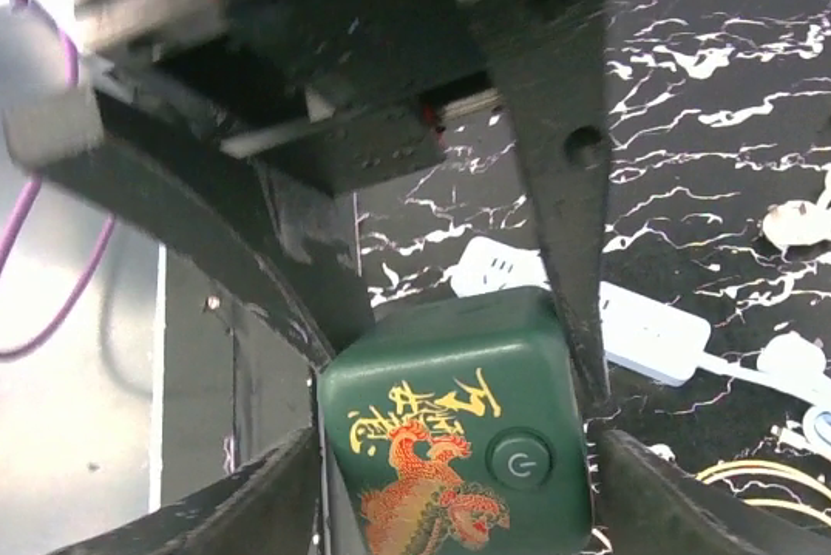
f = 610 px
Question: From the tips of the fingers, how far forward along the approach axis is the small white power strip @ [654, 339]?
Answer: 18.0 centimetres

Question: If you want to line up with the small white power strip @ [654, 339], is it a left or a right move?
Answer: right

Question: How far is it from the fingertips to the dark green cube plug?
Answer: 1.7 centimetres

